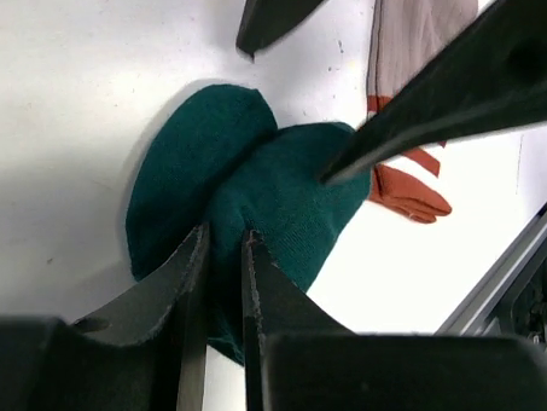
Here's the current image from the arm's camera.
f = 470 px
A straight line from pixel (285, 284) to the dark green sock at pixel (214, 168) would be 3 inches long.
The dark green sock at pixel (214, 168) has a depth from the camera of 7 inches.
The camera depth at pixel (285, 284) is 4 inches.
